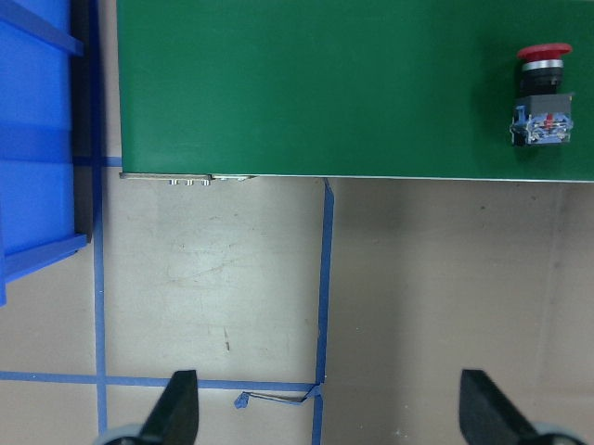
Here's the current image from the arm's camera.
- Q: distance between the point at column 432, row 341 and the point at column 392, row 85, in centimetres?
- About 27.4 cm.
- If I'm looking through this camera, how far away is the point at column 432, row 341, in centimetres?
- About 46.7 cm.
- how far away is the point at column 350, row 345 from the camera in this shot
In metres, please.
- About 0.468 m.
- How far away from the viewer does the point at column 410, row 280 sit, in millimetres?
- About 458 mm.
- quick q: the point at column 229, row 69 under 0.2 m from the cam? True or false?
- False.
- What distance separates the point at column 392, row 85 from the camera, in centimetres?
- About 36.1 cm.
